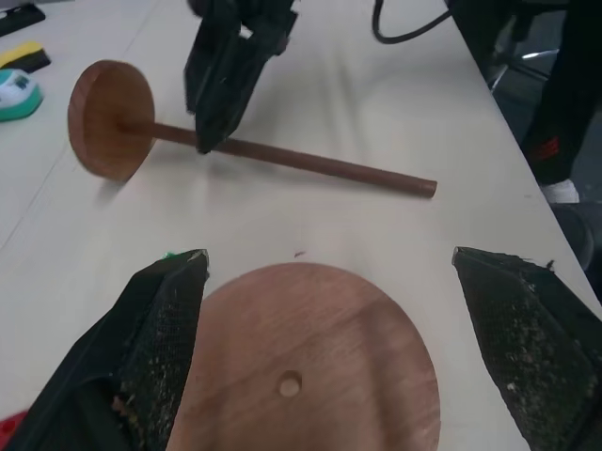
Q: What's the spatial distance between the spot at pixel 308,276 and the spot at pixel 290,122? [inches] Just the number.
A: 6.3
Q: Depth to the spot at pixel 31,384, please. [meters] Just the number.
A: 0.213
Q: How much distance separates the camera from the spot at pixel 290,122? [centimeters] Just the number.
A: 32.2
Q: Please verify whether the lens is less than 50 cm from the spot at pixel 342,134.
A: yes
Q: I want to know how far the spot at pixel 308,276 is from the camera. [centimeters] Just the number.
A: 21.7
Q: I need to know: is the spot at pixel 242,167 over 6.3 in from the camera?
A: yes
